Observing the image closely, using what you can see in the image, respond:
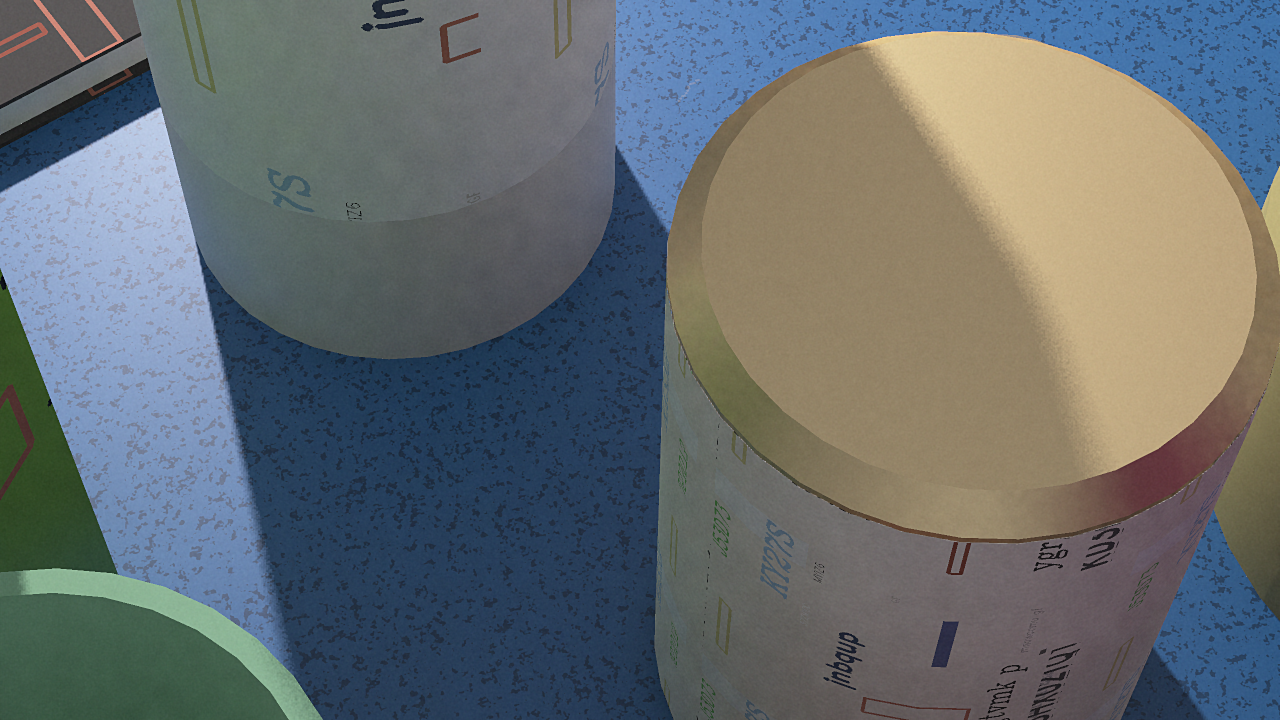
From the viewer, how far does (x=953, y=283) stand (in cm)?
28.0

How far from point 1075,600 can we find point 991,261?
4.2cm

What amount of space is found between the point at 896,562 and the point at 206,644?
79 millimetres

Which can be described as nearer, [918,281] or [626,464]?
[918,281]

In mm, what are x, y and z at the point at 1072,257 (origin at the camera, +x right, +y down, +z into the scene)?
(51, -12, 282)

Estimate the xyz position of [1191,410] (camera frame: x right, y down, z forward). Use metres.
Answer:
(0.063, 0.006, 0.271)

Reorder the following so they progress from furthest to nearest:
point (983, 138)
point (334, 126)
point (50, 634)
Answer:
point (334, 126), point (983, 138), point (50, 634)

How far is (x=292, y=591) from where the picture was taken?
0.380 meters

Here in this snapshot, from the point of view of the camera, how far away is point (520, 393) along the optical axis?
40.1 centimetres

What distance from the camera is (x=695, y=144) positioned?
0.429 meters

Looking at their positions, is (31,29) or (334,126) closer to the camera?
(334,126)

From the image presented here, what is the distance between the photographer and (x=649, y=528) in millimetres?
387

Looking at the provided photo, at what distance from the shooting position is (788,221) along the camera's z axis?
0.285 meters

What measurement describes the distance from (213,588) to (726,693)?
0.311ft

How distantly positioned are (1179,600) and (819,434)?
13.3 centimetres

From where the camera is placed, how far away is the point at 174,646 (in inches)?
10.40

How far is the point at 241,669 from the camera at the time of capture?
25.8 centimetres
